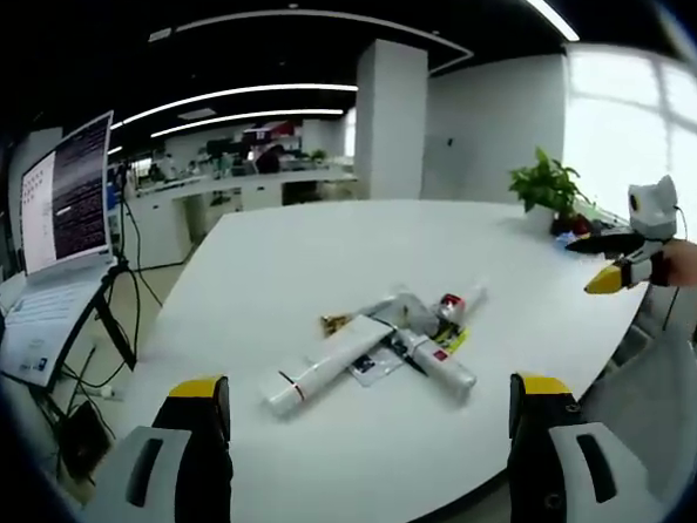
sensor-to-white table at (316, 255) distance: 59.9 cm
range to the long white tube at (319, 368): 25.2 cm
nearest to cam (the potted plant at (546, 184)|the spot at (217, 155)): The potted plant at (546, 184)
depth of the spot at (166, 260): 212.4 cm
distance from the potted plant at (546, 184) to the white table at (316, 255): 99.9 cm
